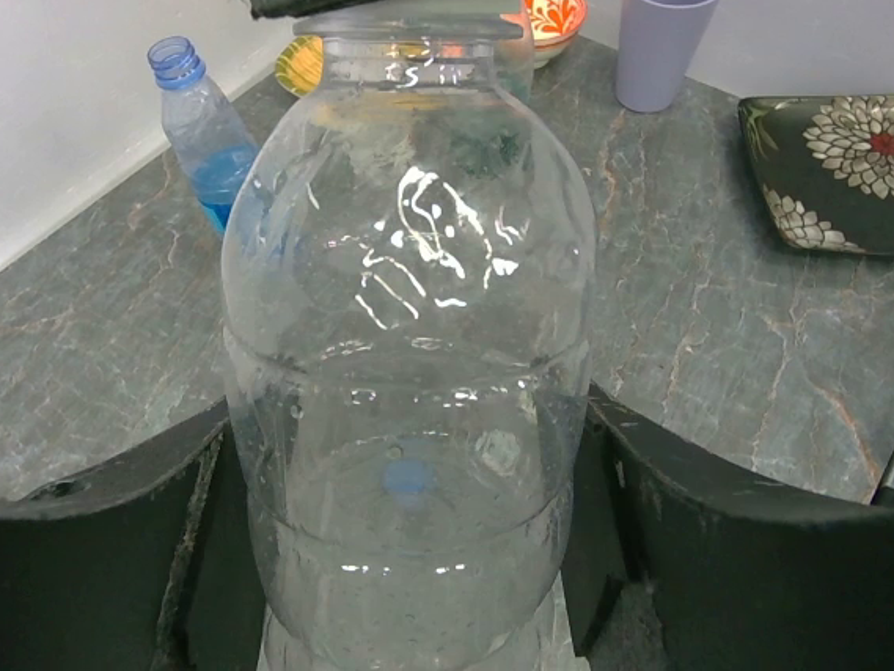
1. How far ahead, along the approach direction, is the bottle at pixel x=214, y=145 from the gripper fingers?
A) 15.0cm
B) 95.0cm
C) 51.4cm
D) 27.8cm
D
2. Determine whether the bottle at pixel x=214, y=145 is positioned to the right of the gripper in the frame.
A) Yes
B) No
B
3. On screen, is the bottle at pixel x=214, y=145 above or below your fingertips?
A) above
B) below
A
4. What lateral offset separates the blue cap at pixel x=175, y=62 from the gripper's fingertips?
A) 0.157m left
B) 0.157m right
A
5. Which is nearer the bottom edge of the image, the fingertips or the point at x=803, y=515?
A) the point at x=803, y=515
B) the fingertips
A
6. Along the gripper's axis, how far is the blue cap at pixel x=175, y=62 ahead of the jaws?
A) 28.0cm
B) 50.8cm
A
